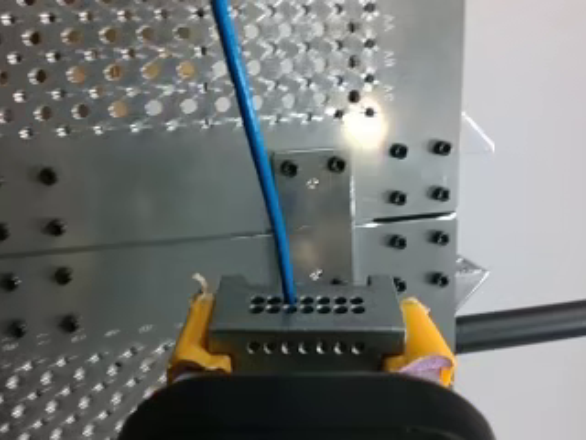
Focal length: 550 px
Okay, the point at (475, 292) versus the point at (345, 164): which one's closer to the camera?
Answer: The point at (345, 164).
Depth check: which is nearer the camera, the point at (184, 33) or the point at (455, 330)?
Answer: The point at (184, 33).
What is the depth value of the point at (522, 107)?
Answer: 401 mm.
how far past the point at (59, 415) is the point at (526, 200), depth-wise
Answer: 71 mm.
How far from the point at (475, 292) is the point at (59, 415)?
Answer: 312 mm.
